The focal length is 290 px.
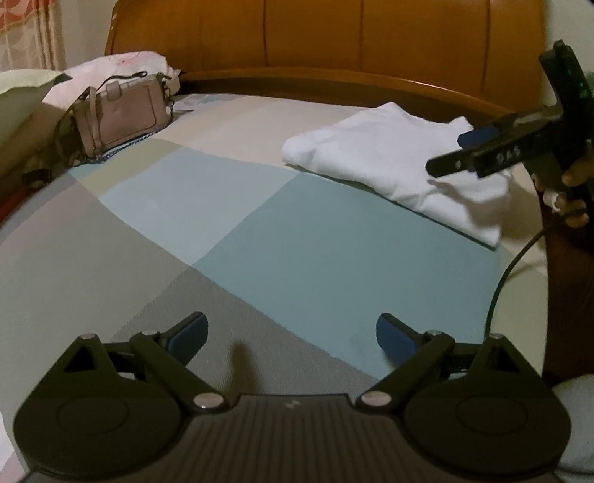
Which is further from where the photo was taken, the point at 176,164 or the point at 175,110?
the point at 175,110

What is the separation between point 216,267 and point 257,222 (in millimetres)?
63

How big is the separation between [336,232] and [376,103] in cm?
41.5

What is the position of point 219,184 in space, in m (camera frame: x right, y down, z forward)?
(-0.092, -0.068, 0.331)

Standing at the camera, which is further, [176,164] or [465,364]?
[176,164]

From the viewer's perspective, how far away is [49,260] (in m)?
0.247

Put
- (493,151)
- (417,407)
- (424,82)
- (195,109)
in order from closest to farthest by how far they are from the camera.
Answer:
(417,407), (493,151), (424,82), (195,109)

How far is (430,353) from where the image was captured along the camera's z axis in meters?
0.081

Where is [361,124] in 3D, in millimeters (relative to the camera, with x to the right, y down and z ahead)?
(92, -167, 376)

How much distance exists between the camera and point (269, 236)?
0.255m

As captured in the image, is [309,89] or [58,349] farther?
[309,89]

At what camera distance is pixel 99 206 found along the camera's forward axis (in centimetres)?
32.2

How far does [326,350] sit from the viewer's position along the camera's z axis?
0.174 metres

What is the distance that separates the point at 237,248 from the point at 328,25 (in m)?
0.547

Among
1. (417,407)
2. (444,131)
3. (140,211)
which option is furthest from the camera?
(444,131)

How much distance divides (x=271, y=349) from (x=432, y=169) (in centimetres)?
19.6

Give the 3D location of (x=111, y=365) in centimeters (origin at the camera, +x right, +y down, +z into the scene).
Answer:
(-5.4, 3.6, 6.4)

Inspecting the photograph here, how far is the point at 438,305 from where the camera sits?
18.9 centimetres

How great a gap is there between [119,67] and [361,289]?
0.825 m

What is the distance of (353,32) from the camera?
472mm

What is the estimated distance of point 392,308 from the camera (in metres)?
0.192

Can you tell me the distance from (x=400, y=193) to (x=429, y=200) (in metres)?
0.031

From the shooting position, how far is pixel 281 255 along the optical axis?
0.779ft
